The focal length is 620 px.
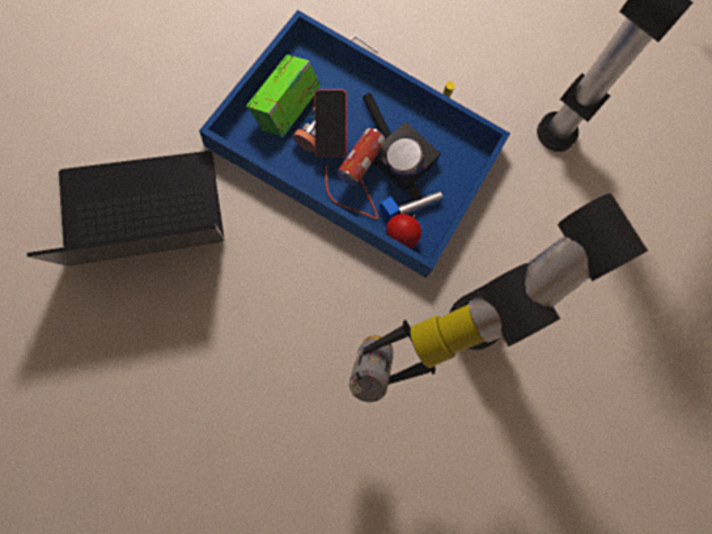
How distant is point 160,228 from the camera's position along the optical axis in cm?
138.5

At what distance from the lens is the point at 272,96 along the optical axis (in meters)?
1.404

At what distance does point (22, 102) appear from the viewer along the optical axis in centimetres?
145.3

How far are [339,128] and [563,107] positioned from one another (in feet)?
1.751

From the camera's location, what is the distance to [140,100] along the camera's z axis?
1480 mm

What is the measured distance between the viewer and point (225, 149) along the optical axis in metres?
1.403

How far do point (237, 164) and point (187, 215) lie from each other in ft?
0.534

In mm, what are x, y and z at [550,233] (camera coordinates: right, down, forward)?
(471, -81, 1475)

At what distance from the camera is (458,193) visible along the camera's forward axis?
148.1cm

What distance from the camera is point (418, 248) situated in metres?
1.433

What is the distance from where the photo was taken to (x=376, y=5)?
1.614 metres

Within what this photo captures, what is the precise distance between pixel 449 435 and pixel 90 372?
74.5cm

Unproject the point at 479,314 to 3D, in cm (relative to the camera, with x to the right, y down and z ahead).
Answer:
(19.6, 7.5, 97.9)

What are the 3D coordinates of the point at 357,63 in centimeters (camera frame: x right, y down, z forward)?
(0.5, -50.8, 153.2)

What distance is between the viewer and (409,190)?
1.451m
